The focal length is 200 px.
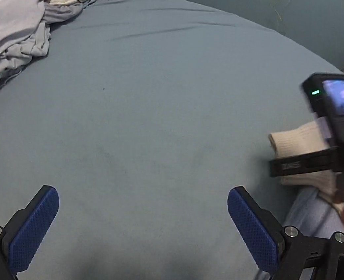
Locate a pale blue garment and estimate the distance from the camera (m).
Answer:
(5, 38), 0.285 m

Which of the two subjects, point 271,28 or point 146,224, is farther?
point 271,28

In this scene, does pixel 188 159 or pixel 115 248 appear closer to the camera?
pixel 115 248

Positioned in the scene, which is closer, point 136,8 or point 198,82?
point 198,82

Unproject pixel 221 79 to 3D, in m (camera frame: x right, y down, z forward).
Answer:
(0.105, -0.121, 0.393)

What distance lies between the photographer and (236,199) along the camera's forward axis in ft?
0.35

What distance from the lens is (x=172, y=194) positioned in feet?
0.85

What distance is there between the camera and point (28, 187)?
23.2 centimetres

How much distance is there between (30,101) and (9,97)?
6.4cm

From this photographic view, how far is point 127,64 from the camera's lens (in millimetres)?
389

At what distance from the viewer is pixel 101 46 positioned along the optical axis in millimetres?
417

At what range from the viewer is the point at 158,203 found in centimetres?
25.2

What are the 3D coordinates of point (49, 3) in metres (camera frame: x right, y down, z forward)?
(-0.380, -0.439, 0.451)

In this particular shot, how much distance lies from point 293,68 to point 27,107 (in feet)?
2.12

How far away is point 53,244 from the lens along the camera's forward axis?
0.658ft

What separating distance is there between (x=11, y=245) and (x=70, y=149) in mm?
242

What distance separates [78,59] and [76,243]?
367 mm

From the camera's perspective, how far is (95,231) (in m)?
0.22
